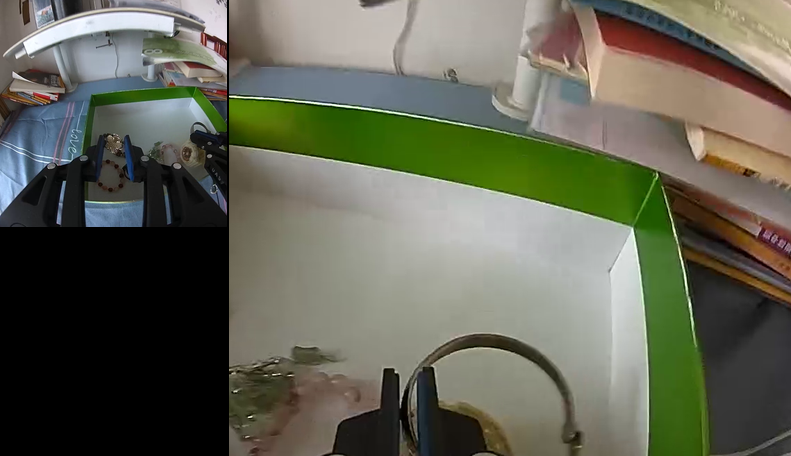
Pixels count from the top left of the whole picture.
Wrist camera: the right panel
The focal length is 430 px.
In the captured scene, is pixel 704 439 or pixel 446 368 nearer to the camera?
pixel 704 439

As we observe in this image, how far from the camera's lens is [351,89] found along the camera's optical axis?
0.394 metres

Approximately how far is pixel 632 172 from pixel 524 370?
0.349ft

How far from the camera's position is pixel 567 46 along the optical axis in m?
0.233

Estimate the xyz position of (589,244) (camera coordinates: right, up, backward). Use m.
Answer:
(0.043, -0.008, -0.226)

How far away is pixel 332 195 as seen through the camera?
22.4cm

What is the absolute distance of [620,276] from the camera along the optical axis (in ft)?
0.720

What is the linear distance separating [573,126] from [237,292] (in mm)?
190

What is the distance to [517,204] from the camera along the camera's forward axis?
22.0 cm

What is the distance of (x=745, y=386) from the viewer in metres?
0.197

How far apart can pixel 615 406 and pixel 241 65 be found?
1.610 feet

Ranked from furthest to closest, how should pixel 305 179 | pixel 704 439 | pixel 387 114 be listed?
1. pixel 305 179
2. pixel 387 114
3. pixel 704 439

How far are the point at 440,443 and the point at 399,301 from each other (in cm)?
12.3

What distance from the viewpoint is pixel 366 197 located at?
0.733 feet

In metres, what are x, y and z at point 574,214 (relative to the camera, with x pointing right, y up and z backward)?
(0.034, 0.007, -0.221)

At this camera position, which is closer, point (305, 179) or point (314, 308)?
point (314, 308)

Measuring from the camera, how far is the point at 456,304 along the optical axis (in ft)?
0.667
